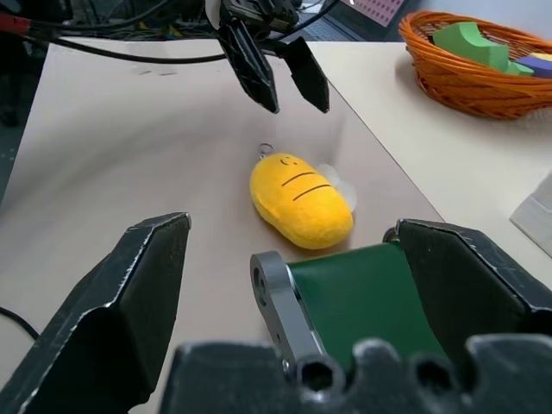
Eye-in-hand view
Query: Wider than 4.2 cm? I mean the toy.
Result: Yes
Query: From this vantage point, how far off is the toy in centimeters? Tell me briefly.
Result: Depth: 26.6 cm.
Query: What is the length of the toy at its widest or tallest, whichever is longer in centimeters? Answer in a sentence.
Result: It's 9.9 cm long.
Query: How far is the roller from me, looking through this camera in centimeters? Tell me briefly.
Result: Maybe 17.9 cm.
